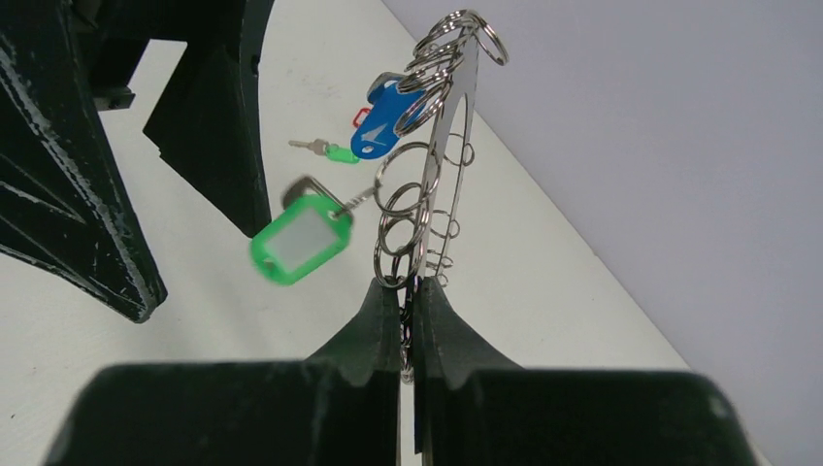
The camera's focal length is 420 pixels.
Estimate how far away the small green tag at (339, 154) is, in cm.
56.8
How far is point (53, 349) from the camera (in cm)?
36.0
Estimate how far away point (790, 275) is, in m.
0.471
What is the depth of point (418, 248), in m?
0.129
